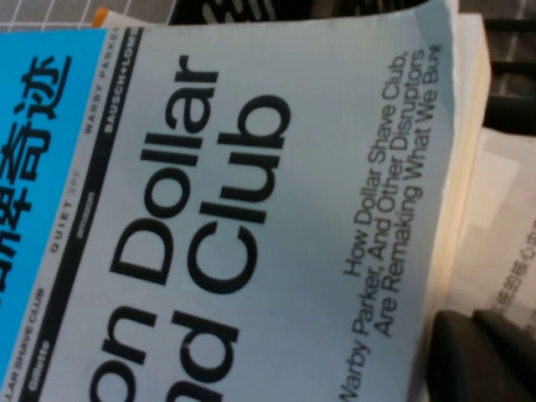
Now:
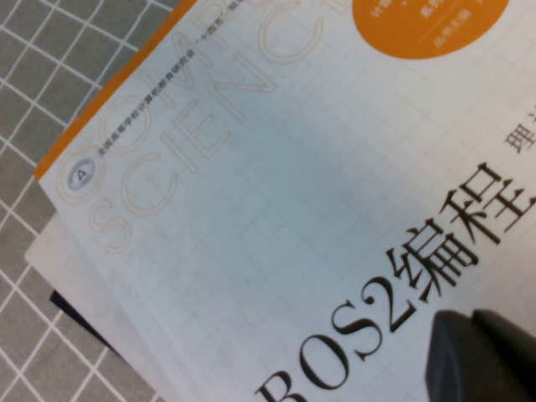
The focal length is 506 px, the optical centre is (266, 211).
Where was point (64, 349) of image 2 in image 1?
out of view
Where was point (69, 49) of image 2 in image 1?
out of view
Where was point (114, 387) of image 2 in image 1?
out of view
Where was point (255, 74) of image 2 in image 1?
hidden
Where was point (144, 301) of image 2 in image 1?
out of view
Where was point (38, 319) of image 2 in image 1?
out of view
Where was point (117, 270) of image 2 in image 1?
out of view
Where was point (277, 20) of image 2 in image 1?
hidden
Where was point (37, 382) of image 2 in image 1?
out of view
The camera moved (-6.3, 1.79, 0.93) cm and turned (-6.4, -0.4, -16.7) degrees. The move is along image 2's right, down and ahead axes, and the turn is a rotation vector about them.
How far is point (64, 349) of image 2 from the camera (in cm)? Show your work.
Match in image 1: out of view, so can't triangulate
Depth by eye ≈ 33.6 cm
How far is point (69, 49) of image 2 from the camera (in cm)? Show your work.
Match in image 1: out of view, so can't triangulate
Depth by eye ≈ 38.3 cm
